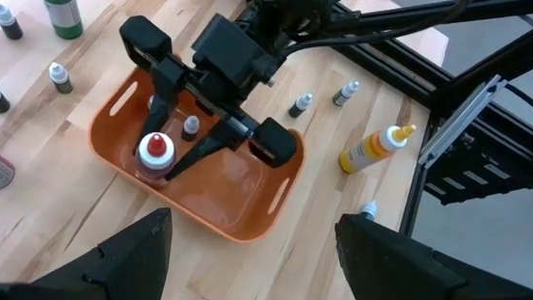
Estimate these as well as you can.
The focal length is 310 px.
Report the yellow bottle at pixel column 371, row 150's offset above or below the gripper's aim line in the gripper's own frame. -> down by 0.055 metres
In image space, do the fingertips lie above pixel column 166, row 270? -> yes
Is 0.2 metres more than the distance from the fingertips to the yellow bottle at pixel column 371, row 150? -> no
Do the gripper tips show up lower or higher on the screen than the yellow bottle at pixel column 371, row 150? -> lower
